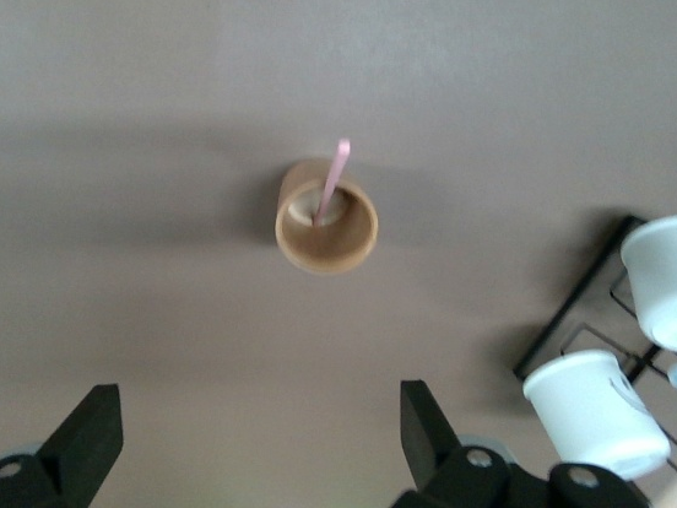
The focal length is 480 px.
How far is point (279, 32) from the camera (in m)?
0.45
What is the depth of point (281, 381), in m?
0.56
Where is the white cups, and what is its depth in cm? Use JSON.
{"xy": [617, 404], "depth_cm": 40.9}
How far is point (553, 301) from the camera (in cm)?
53.1
